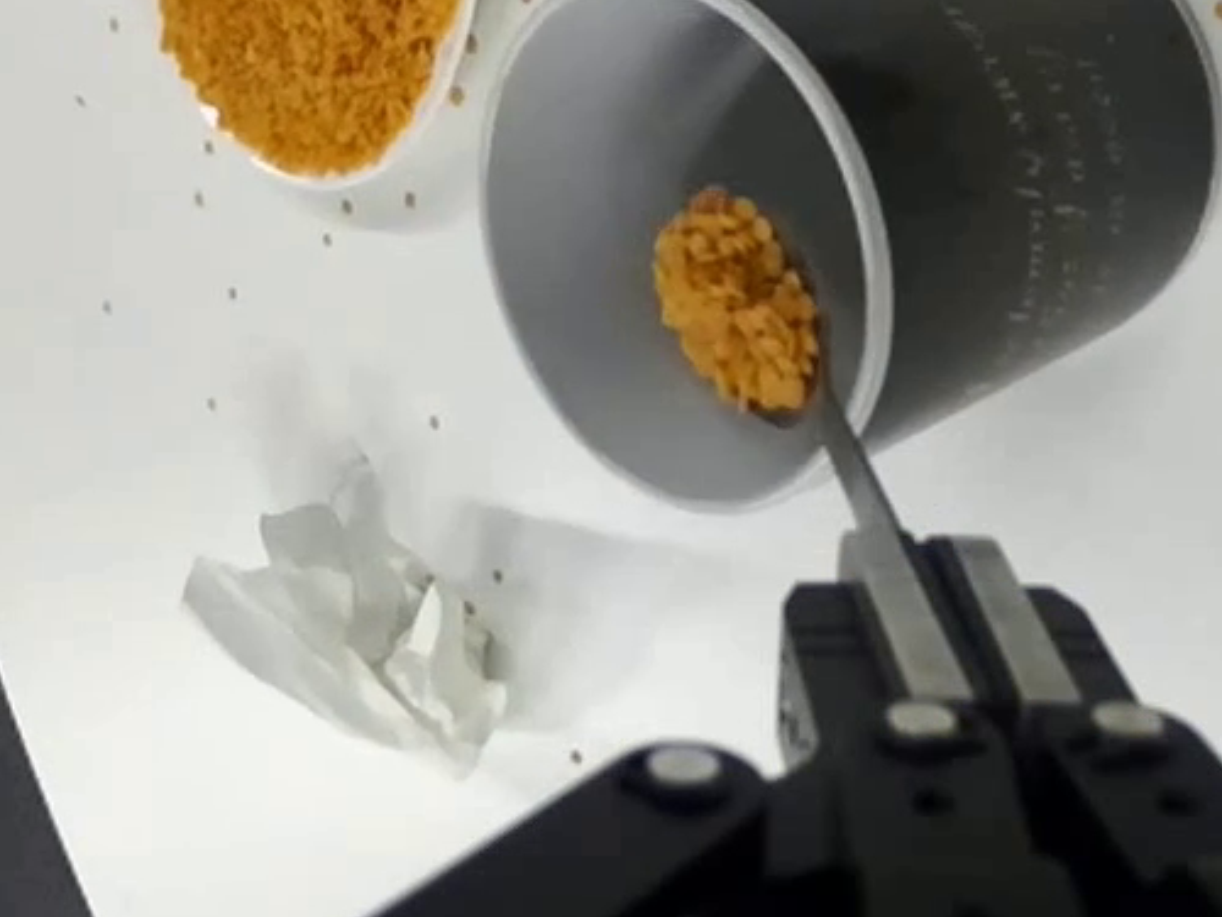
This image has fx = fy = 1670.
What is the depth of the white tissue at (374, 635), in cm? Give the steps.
Physical size: about 5.9 cm
Edges: (293, 696), (443, 585)
Size in the image = sqrt((443 - 293)^2 + (696 - 585)^2) = 187 px
Distance from the camera = focal length * physical size / size in the image = 1670 * 5.9 / 187 = 52.7 cm
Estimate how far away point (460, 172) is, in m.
0.458
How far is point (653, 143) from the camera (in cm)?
31.1
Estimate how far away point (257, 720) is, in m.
0.659
